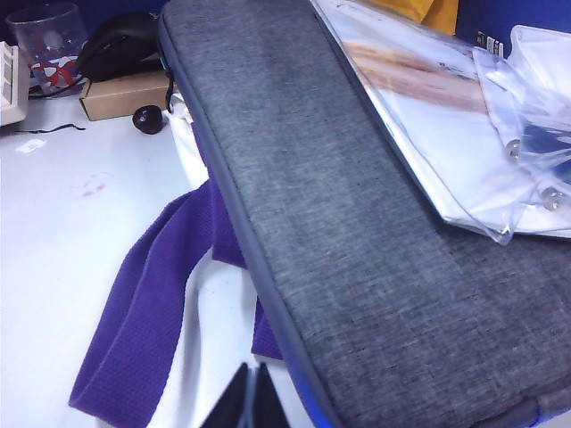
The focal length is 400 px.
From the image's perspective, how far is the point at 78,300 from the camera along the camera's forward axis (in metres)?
0.26

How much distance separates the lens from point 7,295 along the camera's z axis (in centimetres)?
27.0

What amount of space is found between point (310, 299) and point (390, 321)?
3.0cm

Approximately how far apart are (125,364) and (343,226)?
115mm

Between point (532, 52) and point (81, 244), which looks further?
point (532, 52)

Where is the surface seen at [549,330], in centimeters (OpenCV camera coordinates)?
(9.0, 4.1, 14.2)

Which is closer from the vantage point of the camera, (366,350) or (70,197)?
(366,350)

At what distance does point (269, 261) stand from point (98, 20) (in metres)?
0.52

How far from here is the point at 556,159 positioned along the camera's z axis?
7.21 inches

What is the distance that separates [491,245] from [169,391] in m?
0.17

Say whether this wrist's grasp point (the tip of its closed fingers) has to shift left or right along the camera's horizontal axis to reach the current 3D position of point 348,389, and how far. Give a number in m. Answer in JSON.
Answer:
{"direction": "right", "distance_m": 0.027}

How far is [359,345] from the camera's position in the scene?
0.454 ft

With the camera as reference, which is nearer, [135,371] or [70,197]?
[135,371]

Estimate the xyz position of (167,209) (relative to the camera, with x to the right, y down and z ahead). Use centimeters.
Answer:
(-8.0, -0.2, 26.4)

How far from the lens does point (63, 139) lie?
43.0 centimetres

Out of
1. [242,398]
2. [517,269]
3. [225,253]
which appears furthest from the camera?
[225,253]

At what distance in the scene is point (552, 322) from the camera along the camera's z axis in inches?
5.67

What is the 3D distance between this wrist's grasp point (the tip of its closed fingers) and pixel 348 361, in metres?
0.05

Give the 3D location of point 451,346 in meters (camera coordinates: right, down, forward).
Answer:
(0.054, 0.045, 0.137)

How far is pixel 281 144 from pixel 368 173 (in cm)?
5.3

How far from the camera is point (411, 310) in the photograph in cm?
14.7

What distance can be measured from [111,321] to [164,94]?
11.80 inches

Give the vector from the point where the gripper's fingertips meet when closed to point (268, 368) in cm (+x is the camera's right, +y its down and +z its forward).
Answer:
(-0.3, 4.6, 12.2)

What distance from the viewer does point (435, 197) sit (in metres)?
0.16

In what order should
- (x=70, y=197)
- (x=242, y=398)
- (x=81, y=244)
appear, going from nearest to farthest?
1. (x=242, y=398)
2. (x=81, y=244)
3. (x=70, y=197)

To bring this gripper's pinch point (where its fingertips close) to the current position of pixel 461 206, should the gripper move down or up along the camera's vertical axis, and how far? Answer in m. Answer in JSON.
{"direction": "up", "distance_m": 0.040}

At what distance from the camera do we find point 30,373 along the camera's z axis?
226 mm
